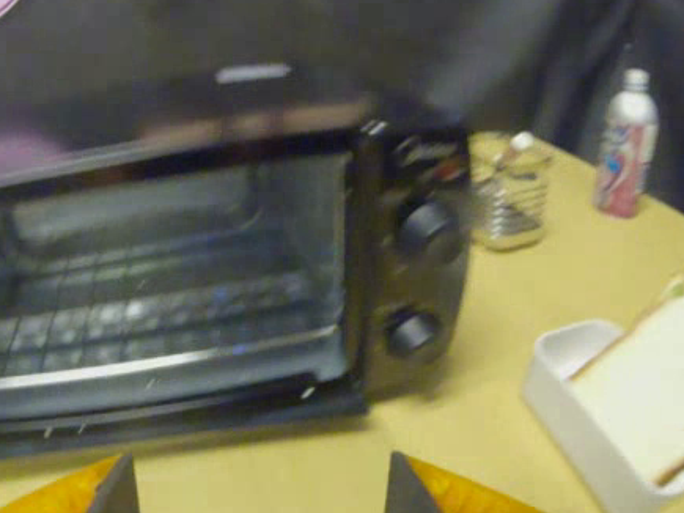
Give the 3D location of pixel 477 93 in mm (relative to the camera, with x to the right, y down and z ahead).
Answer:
(230, -305, 797)

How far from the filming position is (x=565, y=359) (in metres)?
0.315

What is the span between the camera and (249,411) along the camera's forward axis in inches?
10.89

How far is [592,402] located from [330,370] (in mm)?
158

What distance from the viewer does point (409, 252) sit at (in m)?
0.239

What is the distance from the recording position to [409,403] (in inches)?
12.41

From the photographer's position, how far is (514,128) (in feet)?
2.822

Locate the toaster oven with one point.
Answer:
(148, 282)

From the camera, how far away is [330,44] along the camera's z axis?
2.215 ft

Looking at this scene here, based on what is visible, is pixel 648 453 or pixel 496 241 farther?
pixel 496 241

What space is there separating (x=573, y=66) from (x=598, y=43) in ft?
0.292

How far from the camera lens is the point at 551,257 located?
1.597ft

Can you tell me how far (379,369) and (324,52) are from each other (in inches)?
22.26

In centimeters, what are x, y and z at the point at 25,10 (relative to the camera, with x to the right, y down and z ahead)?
(-38.7, -36.7, 49.4)

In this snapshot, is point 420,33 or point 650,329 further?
point 420,33

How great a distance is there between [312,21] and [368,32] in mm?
87

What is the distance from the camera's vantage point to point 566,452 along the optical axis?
0.270 m
